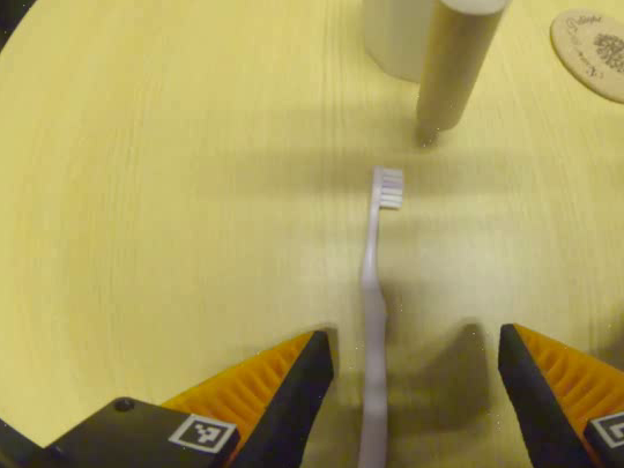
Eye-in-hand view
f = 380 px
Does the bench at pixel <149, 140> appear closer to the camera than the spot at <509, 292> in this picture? no
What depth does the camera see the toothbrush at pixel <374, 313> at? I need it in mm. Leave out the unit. 169
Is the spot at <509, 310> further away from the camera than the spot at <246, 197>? no
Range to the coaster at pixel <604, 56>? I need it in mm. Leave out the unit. 170
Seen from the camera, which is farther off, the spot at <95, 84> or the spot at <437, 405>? spot at <95, 84>
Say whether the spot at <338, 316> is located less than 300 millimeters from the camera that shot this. yes
